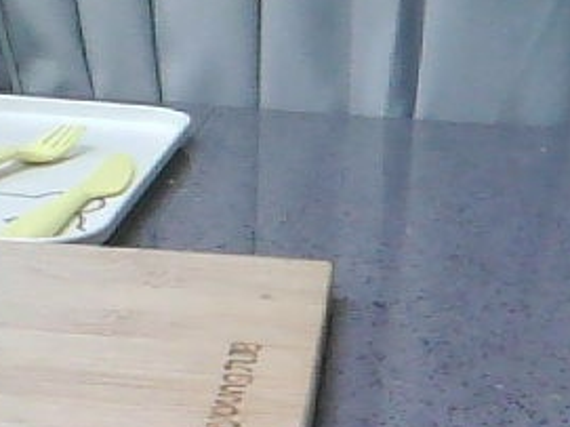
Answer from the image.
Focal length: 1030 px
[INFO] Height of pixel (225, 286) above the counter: 0.6 inches
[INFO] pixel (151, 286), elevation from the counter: 0.6 inches
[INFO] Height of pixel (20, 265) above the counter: 0.6 inches
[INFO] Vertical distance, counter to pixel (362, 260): 0.0 inches
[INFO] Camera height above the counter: 6.4 inches
